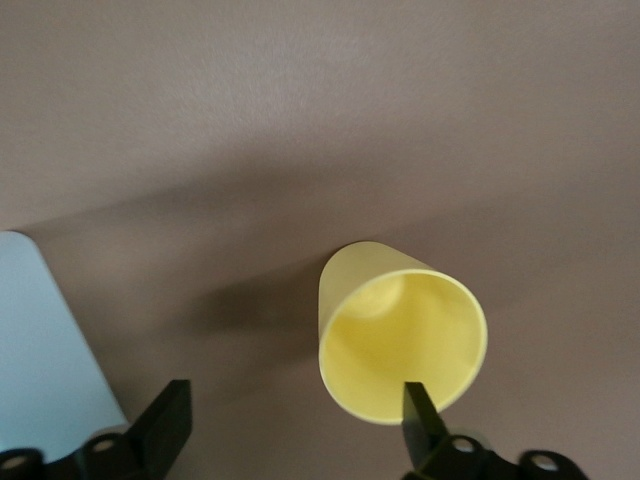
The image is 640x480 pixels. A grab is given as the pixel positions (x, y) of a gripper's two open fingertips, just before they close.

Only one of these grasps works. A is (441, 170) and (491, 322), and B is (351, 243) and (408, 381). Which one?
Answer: B

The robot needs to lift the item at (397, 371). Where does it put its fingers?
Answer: [[310, 360], [454, 270]]

